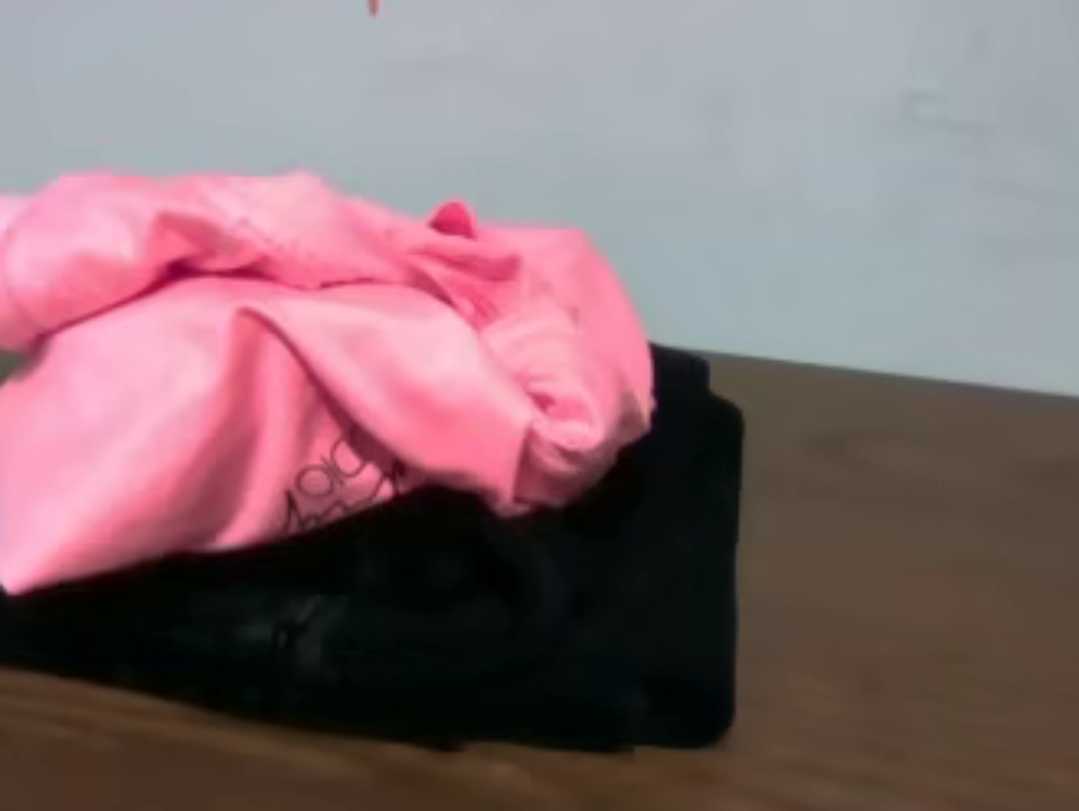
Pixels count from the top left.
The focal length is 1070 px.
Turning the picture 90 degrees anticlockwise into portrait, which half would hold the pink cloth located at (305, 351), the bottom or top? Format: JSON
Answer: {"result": "bottom"}
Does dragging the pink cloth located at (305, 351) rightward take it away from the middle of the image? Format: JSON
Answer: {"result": "no"}
